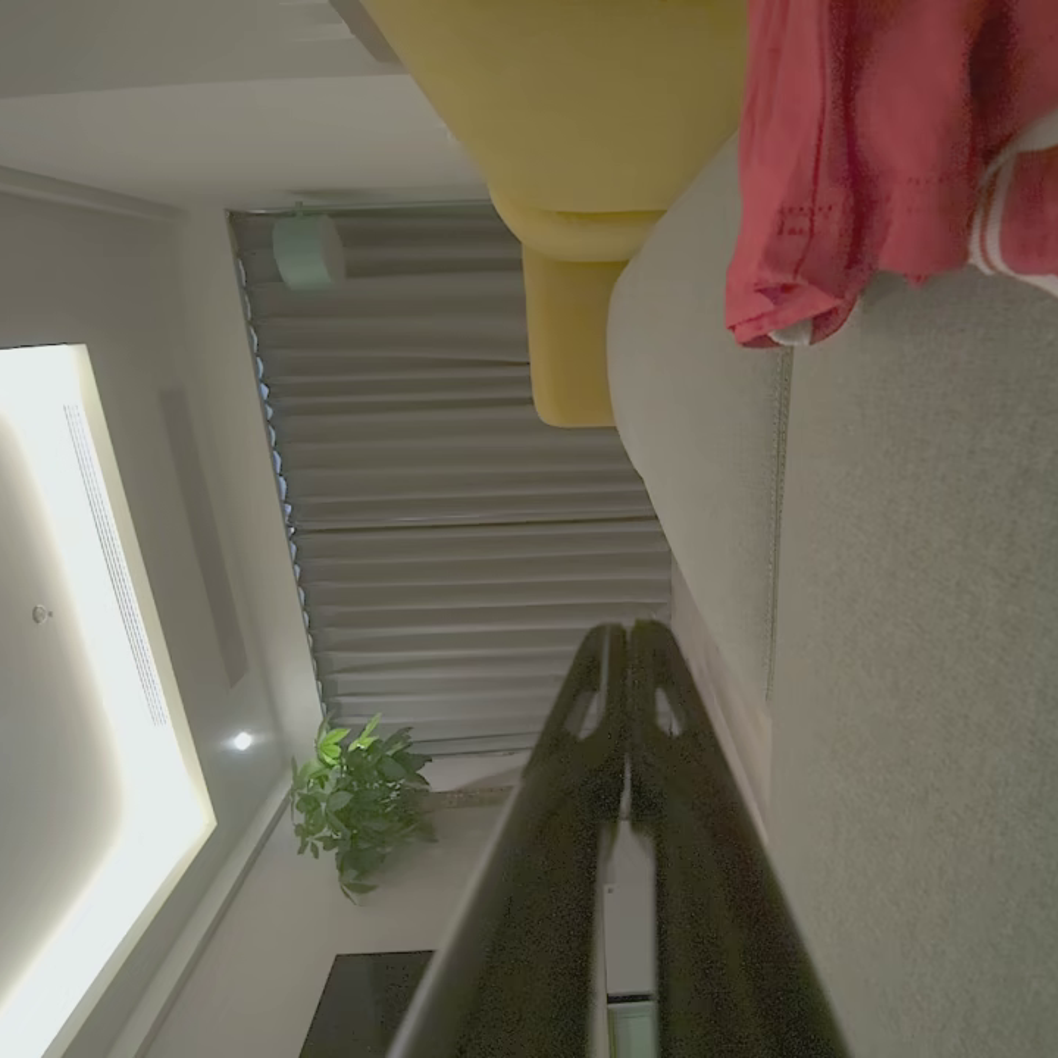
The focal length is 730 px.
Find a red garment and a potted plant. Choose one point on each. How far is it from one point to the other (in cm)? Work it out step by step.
Red garment: at (917, 174), depth ≈ 14.0 cm
Potted plant: at (362, 783), depth ≈ 338.4 cm
Gap in the image plane ≈ 160.8 cm
Depth gap = 338.4 - 14.0 = 324.4 cm
Total distance = √(gap in the image plane² + depth gap²) = √(160.8² + 324.4²) = 362.1 cm
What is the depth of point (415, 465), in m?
3.748
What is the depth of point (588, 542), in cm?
394.6
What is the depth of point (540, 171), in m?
1.031
